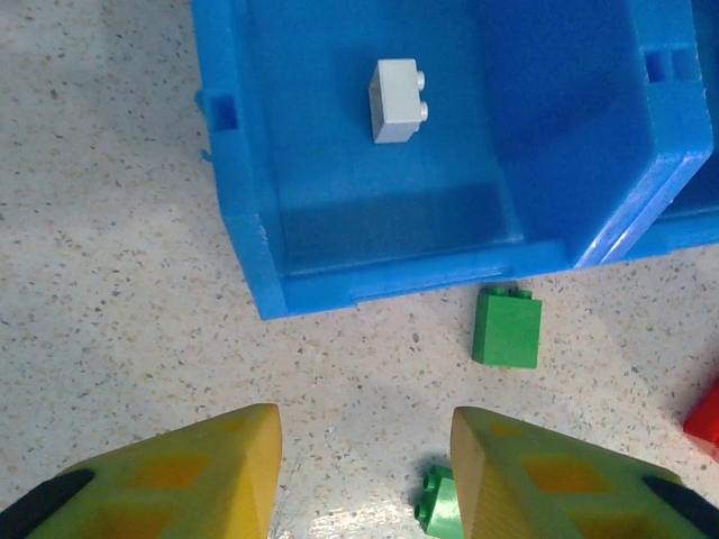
**Please determine how far apart point (358, 322) and the white brick seen at (396, 101) are.**
Somewhere around 117 millimetres.

**camera to the green brick seen at (506, 326) distance pls**
Maybe 237 millimetres.

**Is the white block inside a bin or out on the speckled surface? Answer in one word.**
Inside

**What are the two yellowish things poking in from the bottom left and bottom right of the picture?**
The gripper's fingers

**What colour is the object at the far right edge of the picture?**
The object at the far right edge is red.

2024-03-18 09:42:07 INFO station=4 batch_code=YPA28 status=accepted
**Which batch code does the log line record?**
The log line records batch code YPA28.

**depth of the white brick seen at (396, 101)**
Looks like 213 millimetres.

**Which is nearer to us in this shot, point (196, 426) or point (208, 289)?**
Point (196, 426) is the nearer one.

